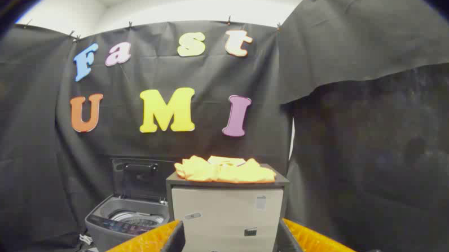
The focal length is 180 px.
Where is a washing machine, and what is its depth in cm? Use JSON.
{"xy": [133, 212], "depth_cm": 78.6}
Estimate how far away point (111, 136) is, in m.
1.026
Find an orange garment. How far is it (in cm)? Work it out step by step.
Position in the image: (196, 169)
Endpoints: (175, 167), (275, 172)
Apparent span = sqrt((275 - 175)^2 + (172 - 167)^2) = 100 px
Physical span ≈ 32.9 cm
Distance from the camera = focal length * physical span / apparent span = 180 * 32.9 / 100 = 59.2 cm
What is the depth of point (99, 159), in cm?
103.2
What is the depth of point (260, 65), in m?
1.080
